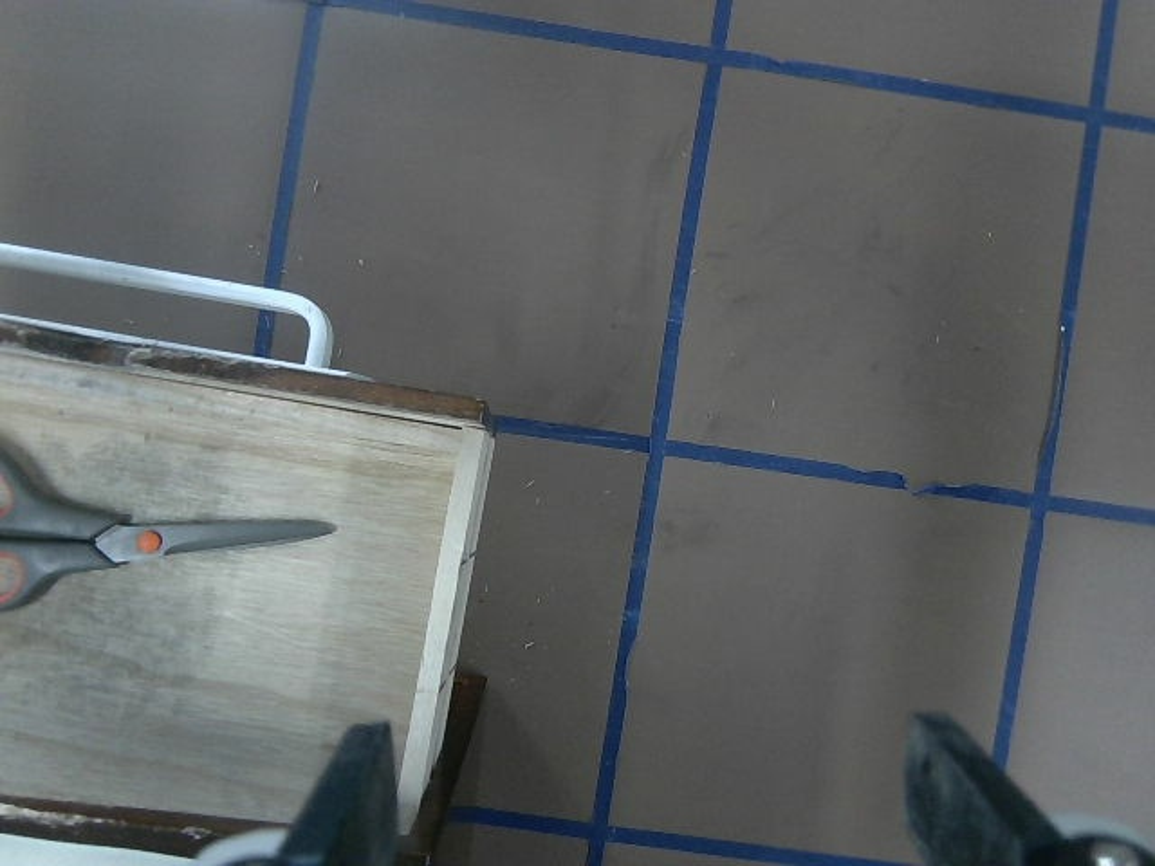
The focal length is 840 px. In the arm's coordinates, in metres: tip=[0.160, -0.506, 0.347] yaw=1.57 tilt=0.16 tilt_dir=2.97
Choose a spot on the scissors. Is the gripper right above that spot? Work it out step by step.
Scissors: at (55, 536)
Where the gripper would land: (592, 559)
Gap right in the image ≈ -0.244 m
Gap up in the image ≈ 0.028 m
Image right, in the arm's axes = (cos(yaw), sin(yaw)) = (cos(1.57), sin(1.57)) = (0.001, 1.000)
Image up, in the arm's axes = (-sin(yaw), cos(yaw)) = (-1.000, 0.001)
Move = gap right × image right + gap up × image up = -0.244 × (0.001, 1.000) + 0.028 × (-1.000, 0.001) = (-0.028, -0.244) m
New position = tip + move = (0.160, -0.506) + (-0.028, -0.244) = (0.132, -0.750) m
Distance to move = √((-0.028)² + (-0.244)²) = 0.246 m
Lined up (within 0.02 m)? 0.246 ≥ 0.02, so no
